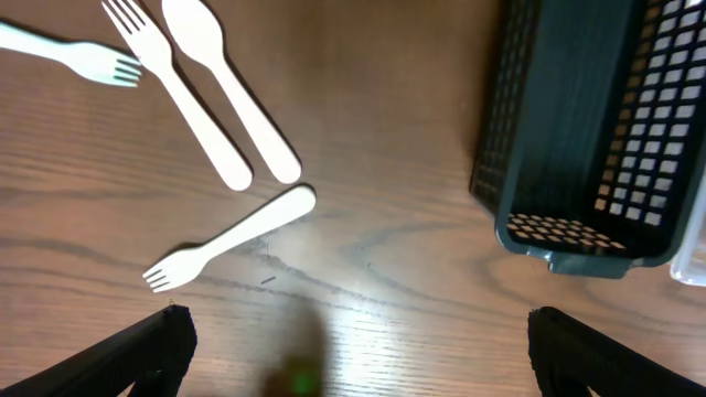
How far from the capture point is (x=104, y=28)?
0.855 ft

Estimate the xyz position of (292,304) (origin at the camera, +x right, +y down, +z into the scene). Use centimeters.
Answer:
(-5.5, 9.3, 31.5)

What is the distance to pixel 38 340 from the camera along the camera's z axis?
305 mm

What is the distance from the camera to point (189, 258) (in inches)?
11.63

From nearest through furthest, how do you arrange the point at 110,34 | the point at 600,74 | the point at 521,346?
the point at 110,34
the point at 600,74
the point at 521,346

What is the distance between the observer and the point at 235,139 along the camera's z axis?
0.930 ft

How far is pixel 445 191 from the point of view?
0.30m

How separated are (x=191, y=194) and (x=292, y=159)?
88mm

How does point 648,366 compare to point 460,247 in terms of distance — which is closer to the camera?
point 648,366

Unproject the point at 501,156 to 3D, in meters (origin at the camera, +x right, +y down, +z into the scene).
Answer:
(0.100, -0.030, 0.246)

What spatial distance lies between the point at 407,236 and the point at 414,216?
1.8 cm

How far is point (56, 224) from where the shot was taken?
0.29m

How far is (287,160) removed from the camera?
28.7 centimetres

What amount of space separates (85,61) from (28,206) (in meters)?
0.13

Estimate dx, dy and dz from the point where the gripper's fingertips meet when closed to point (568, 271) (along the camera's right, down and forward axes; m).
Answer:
(0.136, 0.013, 0.131)

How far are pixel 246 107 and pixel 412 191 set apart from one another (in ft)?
0.49

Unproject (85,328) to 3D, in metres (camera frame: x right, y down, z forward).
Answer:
(-0.234, 0.111, 0.306)

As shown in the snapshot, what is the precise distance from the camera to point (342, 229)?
0.30 m

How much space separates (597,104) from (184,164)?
0.34 metres

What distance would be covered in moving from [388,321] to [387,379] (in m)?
0.06

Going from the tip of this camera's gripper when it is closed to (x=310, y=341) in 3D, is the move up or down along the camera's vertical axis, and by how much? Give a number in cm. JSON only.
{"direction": "down", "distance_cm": 9.5}

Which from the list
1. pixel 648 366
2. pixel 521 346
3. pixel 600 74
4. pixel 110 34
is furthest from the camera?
pixel 521 346

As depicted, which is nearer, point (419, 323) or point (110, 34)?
point (110, 34)

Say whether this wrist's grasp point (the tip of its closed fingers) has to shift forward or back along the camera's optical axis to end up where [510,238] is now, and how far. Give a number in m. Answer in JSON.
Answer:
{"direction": "forward", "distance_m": 0.127}

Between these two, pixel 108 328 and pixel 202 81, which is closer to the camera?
pixel 202 81

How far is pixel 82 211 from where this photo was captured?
28.6cm

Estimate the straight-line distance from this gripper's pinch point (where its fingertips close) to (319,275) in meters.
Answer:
0.22
